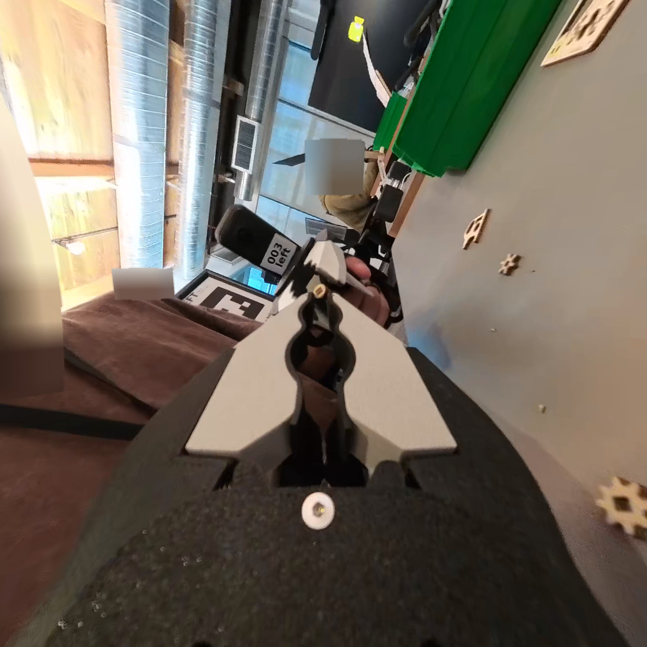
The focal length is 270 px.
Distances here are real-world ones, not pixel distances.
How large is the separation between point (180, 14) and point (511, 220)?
4.348 metres

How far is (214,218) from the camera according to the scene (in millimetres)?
4649

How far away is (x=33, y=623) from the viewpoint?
1.61 inches

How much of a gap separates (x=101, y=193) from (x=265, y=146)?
279.2 centimetres

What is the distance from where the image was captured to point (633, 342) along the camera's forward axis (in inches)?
3.83

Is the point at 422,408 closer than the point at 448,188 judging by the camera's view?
Yes

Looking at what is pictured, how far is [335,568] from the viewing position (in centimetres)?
4.3

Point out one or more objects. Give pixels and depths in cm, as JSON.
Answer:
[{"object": "punched wooden sheet", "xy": [577, 31], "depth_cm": 21.1}, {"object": "large gear", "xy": [625, 511], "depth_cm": 8.2}, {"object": "green bin", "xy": [455, 87], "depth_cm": 31.5}]

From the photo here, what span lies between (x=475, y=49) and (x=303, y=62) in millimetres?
5380

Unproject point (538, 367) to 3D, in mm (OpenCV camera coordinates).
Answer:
(105, 21, 133)

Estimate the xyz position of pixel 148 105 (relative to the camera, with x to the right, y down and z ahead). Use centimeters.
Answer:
(-151.9, -189.0, 235.1)

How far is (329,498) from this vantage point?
5.2 centimetres

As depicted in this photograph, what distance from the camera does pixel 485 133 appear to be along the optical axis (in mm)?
336

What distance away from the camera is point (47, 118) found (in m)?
2.264

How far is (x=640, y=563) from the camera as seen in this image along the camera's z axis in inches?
2.96

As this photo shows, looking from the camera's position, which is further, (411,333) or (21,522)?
(411,333)

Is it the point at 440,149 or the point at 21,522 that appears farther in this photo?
the point at 440,149

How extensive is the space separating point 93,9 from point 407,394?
11.768ft
